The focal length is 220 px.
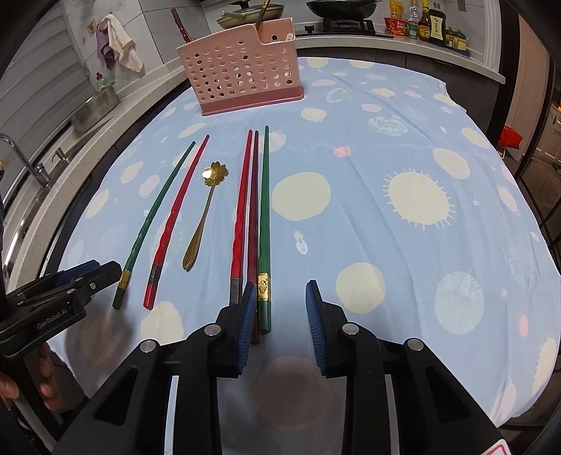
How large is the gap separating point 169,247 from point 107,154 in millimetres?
395

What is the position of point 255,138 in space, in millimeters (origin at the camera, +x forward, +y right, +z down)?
(246, -33, -118)

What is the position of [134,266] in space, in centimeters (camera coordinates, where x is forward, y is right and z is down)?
(17.4, -14.3, 3.1)

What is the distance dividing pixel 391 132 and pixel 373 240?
0.524ft

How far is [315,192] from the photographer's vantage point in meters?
0.182

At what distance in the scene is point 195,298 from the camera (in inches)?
5.81

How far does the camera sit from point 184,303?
0.147 meters

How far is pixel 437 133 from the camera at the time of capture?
20.8 centimetres

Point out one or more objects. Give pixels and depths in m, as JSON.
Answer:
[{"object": "gold flower spoon", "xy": [203, 214], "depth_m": 0.193}]

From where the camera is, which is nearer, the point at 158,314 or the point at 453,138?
the point at 158,314

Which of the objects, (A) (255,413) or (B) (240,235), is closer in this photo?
(A) (255,413)

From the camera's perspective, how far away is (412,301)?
0.390 ft

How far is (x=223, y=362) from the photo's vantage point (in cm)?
6.3

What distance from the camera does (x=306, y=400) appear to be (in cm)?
9.9

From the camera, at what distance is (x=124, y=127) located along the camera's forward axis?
37.9 cm

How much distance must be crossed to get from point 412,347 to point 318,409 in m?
0.073

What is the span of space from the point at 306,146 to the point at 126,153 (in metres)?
0.365

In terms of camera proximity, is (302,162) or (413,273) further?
(302,162)
